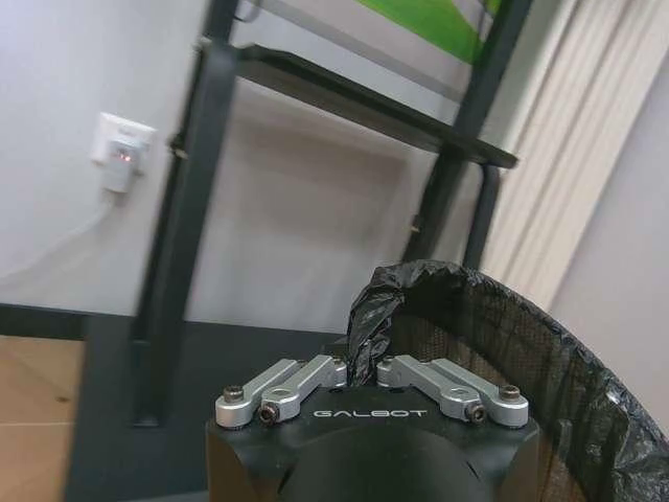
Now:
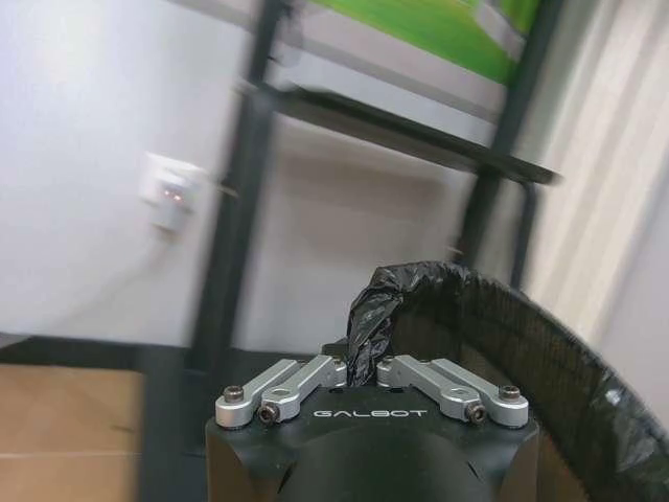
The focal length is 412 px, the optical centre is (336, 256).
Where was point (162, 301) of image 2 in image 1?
[109, 268]
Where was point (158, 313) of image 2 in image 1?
[104, 280]
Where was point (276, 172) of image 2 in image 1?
[235, 138]
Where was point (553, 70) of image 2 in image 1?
[519, 54]
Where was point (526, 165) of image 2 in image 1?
[490, 148]
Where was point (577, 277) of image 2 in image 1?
[528, 261]
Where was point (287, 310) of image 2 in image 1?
[243, 282]
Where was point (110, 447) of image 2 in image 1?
[46, 418]
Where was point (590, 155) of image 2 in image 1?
[548, 141]
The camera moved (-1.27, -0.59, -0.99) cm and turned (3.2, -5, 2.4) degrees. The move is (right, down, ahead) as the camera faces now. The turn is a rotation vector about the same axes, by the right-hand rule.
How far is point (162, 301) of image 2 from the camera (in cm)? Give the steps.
In image 1: (109, 268)
Lens distortion: small
Without the rotation = (109, 268) rotated by (-3.2, 5, -2.4) degrees = (154, 299)
Parallax in x = 154 - 162 = -8 px, too small to triangulate
Depth: about 81.3 cm
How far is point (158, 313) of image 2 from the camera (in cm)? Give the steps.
In image 1: (104, 280)
Lens distortion: small
Without the rotation = (104, 280) rotated by (-3.2, 5, -2.4) degrees = (150, 310)
Parallax in x = 150 - 158 = -8 px, too small to triangulate
Depth: about 81.8 cm
